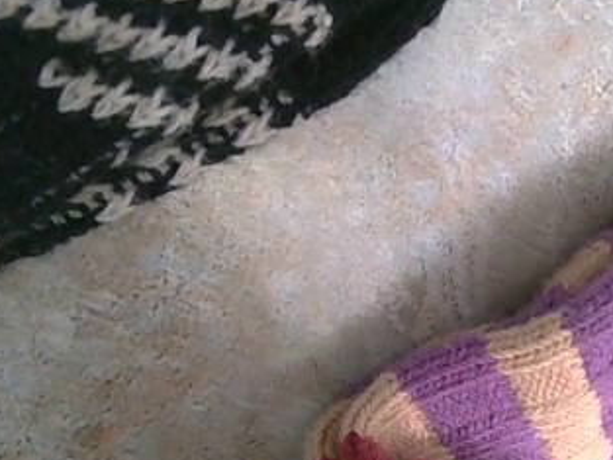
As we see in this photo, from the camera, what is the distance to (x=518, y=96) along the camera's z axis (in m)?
0.089

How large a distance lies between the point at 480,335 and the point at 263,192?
3.4 cm

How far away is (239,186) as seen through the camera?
78mm

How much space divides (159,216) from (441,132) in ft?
0.107

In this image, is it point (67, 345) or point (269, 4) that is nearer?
point (269, 4)

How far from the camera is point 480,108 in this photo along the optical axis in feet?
0.286

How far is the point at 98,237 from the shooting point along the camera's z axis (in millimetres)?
73

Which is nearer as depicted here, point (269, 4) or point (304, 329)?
point (269, 4)

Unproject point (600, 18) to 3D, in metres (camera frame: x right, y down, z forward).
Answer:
(0.035, -0.025, 0.090)

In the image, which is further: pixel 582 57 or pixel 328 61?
pixel 582 57

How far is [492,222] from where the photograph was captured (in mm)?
95

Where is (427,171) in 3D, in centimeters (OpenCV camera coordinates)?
(1.4, -0.7, 8.7)

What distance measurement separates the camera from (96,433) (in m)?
0.081

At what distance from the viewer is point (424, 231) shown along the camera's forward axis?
91 millimetres

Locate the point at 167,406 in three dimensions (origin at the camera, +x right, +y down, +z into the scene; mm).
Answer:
(-15, 19, 84)

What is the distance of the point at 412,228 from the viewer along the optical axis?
90mm

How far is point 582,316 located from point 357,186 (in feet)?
0.111

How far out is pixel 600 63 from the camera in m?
0.093

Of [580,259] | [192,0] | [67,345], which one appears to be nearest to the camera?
[192,0]

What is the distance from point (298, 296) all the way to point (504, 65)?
0.114ft

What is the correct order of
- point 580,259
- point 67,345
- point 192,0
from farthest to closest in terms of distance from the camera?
point 580,259 → point 67,345 → point 192,0
